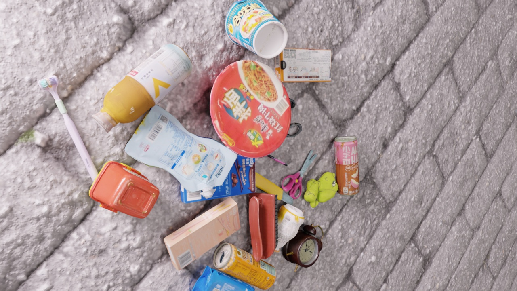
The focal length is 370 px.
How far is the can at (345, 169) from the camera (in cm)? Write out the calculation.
Opposite edges: (345, 136), (348, 195)
True size ≈ 15.2 cm
Size in pixels = √((348 - 345)² + (195 - 136)²) = 59 px
Distance = focal length × true size / size in pixels = 370 × 15.2 / 59 = 95.3 cm
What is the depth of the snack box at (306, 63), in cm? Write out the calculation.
Opposite edges: (275, 65), (331, 65)
True size ≈ 13.0 cm
Size in pixels = 331 - 275 = 56 px
Distance = focal length × true size / size in pixels = 370 × 13.0 / 56 = 85.9 cm
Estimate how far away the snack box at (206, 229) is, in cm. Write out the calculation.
Opposite edges: (168, 254), (238, 209)
True size ≈ 16.5 cm
Size in pixels = √((238 - 168)² + (254 - 209)²) = 83 px
Distance = focal length × true size / size in pixels = 370 × 16.5 / 83 = 73.6 cm
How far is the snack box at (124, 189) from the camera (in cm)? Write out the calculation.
Opposite edges: (96, 177), (153, 205)
True size ≈ 10.9 cm
Size in pixels = √((153 - 96)² + (205 - 177)²) = 64 px
Distance = focal length × true size / size in pixels = 370 × 10.9 / 64 = 63.0 cm
